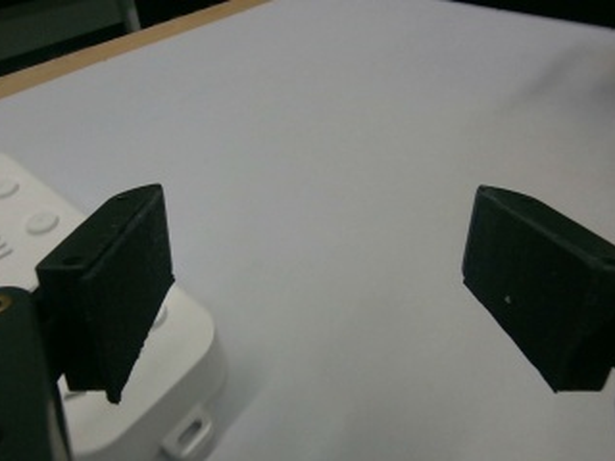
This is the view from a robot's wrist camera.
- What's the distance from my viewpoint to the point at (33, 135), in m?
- 0.319m.
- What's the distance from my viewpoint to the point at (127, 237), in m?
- 0.082m.
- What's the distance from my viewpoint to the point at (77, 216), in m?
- 0.208m.
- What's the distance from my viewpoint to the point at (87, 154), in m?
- 0.300m.
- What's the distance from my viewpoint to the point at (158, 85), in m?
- 0.383m.
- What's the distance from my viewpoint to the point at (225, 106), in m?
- 0.354m.
